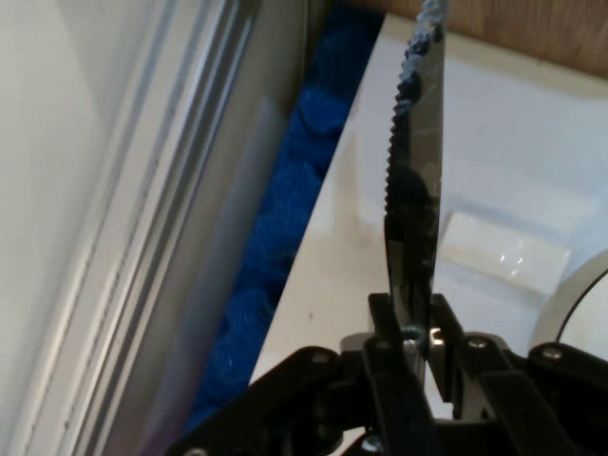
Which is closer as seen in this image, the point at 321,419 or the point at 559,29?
the point at 321,419

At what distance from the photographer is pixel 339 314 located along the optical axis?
40.5 centimetres

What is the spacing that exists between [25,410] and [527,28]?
1.452ft

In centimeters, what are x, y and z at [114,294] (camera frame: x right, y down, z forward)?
(-14.2, 5.0, 43.3)

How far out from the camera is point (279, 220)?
0.613m

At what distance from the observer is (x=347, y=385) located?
13.0cm

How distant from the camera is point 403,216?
0.164 m

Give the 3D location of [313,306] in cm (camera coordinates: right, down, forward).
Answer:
(0.7, 5.7, 41.1)

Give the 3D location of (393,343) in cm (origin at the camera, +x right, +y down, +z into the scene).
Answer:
(2.2, 2.9, 14.1)

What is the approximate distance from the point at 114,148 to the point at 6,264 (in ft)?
0.375

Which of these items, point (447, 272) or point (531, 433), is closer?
point (531, 433)

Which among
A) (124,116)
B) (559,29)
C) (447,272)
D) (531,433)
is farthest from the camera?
(124,116)

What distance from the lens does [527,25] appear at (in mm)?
348

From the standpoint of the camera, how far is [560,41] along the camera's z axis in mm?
350

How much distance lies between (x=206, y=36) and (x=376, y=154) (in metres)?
0.144

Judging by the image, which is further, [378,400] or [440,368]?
[440,368]

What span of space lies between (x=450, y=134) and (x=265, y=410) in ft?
0.997

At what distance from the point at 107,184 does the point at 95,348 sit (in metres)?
0.122

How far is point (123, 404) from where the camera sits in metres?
0.504

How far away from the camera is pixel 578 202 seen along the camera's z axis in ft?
1.168

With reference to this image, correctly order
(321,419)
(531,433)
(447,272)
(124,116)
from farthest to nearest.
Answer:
(124,116), (447,272), (321,419), (531,433)

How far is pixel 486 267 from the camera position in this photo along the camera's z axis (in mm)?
371

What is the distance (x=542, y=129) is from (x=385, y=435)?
1.029ft
